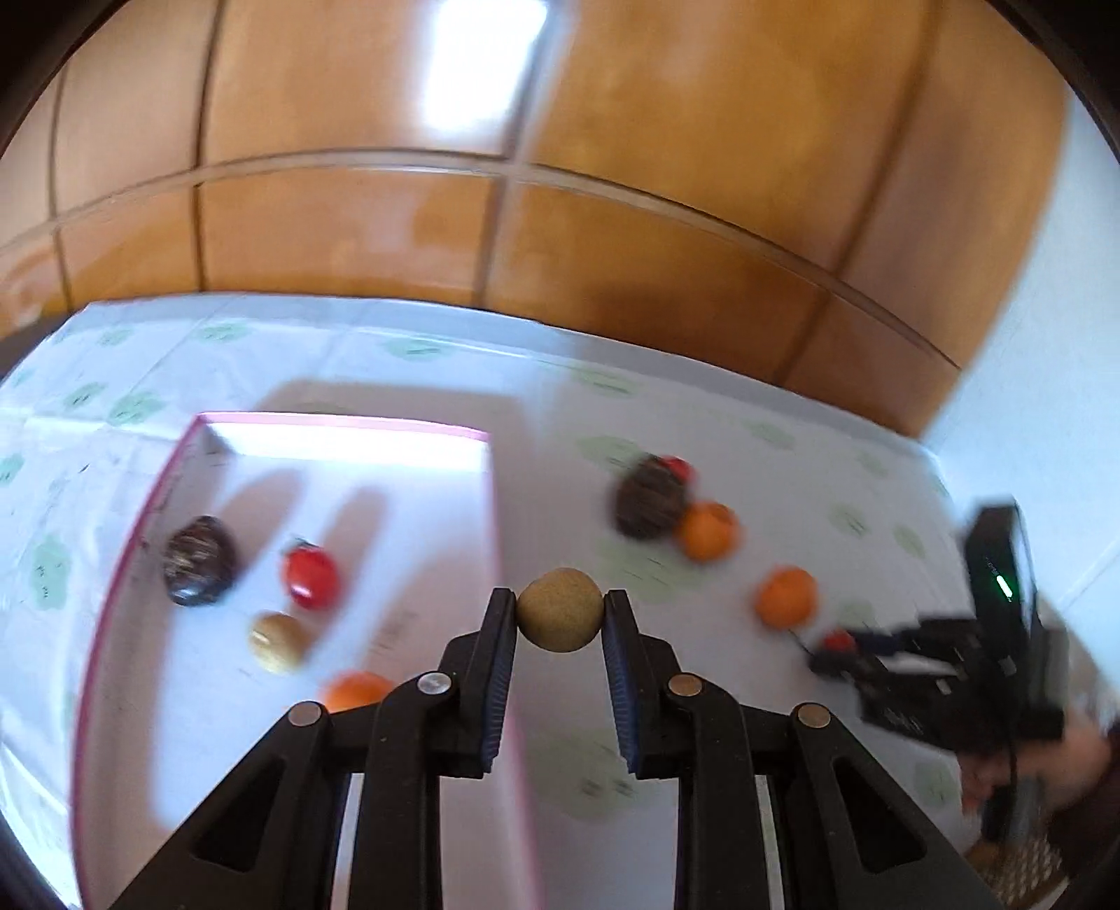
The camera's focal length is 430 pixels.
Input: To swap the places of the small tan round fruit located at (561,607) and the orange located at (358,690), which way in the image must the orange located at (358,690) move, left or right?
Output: right
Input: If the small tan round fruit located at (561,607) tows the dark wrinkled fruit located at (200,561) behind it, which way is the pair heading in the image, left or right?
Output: right
